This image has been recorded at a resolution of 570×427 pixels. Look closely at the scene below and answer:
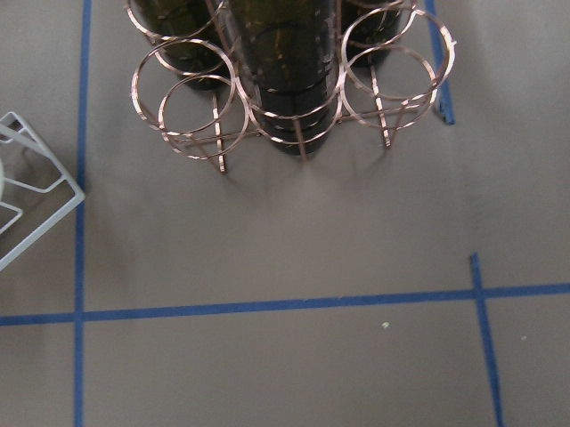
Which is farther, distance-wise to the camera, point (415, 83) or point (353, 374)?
point (415, 83)

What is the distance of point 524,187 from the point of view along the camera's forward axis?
41.2 centimetres

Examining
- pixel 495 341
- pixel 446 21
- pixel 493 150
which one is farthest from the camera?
pixel 446 21

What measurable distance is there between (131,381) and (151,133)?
25.9cm

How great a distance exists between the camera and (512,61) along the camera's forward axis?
0.44 m

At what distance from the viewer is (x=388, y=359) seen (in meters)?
0.39

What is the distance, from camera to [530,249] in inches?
15.75

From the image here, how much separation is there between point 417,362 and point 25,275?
41.2 centimetres

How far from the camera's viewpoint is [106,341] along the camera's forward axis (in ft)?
1.38

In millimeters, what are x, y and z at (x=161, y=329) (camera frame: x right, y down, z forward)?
(-124, 115, 416)

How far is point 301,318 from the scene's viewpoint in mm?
407

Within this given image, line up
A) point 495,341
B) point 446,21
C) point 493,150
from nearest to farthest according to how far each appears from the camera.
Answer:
point 495,341, point 493,150, point 446,21

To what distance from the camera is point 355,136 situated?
0.44m

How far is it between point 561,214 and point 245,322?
0.33 metres

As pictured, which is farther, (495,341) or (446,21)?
(446,21)

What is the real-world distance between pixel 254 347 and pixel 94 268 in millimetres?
187

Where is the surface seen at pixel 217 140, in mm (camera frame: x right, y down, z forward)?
(-72, -81, 445)

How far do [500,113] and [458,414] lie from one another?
301 millimetres

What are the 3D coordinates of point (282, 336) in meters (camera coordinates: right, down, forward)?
(-0.002, 0.119, 0.405)

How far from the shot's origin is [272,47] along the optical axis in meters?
0.27

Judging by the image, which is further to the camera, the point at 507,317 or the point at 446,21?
the point at 446,21

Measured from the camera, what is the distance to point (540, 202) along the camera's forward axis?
1.337ft

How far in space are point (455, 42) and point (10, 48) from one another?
0.52m
